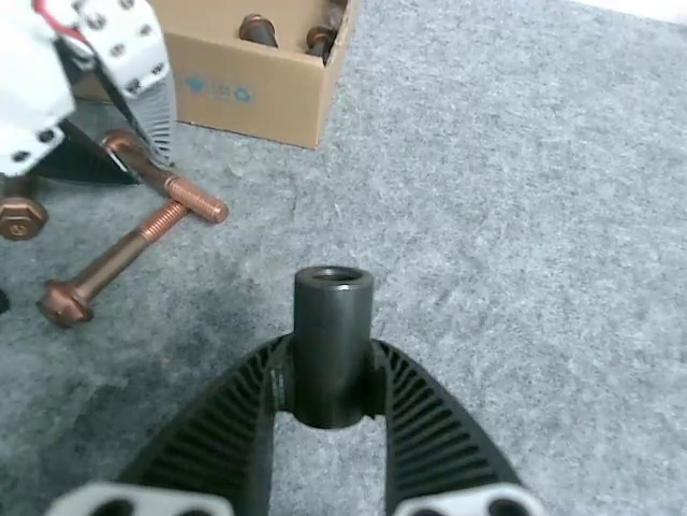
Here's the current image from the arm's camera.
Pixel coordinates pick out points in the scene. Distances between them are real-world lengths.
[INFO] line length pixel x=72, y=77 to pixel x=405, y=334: 6 inches
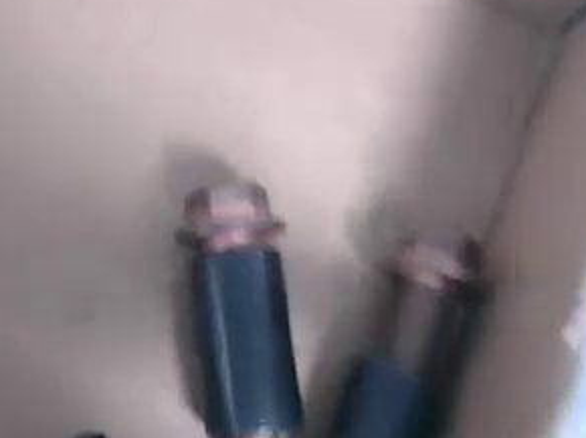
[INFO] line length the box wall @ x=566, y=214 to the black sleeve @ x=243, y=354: 2 inches
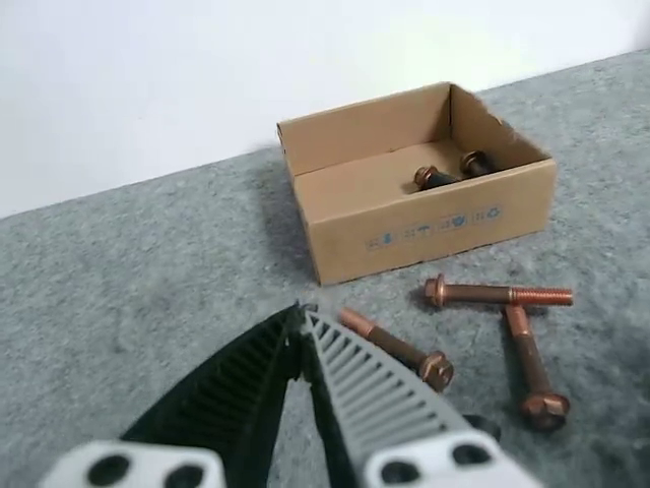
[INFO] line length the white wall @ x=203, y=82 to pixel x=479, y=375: 13 inches
